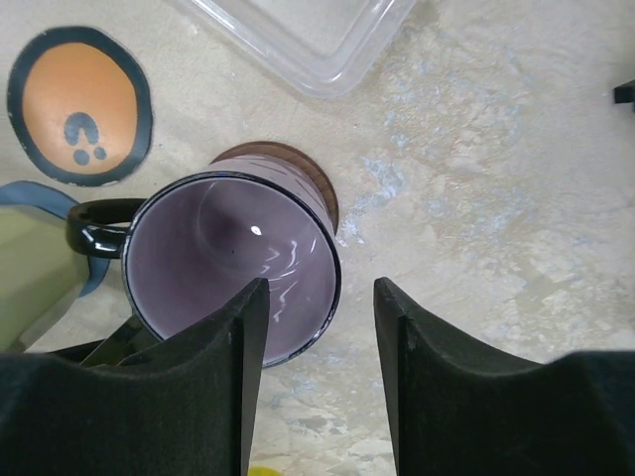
If this photo were rotated 180 degrees, would the blue-grey coaster at (23,192) end up left of centre?
no
To back off from the mauve-grey cup, should the gripper head right or left in the camera's view?
right
